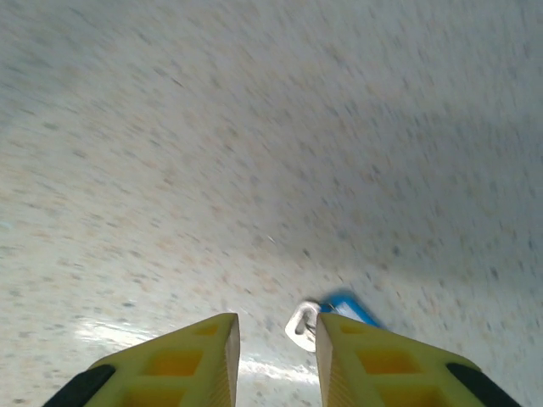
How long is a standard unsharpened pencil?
About 19 cm (7.5 inches).

Kindly provide the distance between pixel (x=186, y=342) and pixel (x=445, y=286). (in millimeters)
144

Compute the depth of the speckled tabletop at (x=254, y=127) in camera coordinates. (in millimeters)
177

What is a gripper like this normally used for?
It is used for grasping and picking up objects.

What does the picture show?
Two yellow gripper fingers reach over a pale speckled surface, where a small object with a silver loop and a blue part lies.

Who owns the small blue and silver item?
The photo can't tell me who owns it.

Which one is closer to the lens, pixel (x=445, y=286) or pixel (x=215, y=392), in this image?
pixel (x=215, y=392)

Distance of pixel (x=140, y=286) relative to the speckled tabletop at (x=254, y=127) (millimeters)?
107

